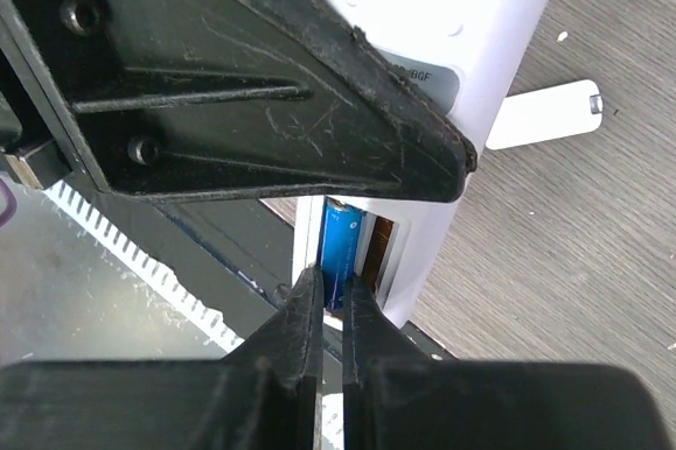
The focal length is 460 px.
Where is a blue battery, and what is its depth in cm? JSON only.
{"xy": [340, 229], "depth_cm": 12.9}
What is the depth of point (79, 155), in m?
0.099
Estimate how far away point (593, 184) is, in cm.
25.1
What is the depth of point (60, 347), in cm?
44.6
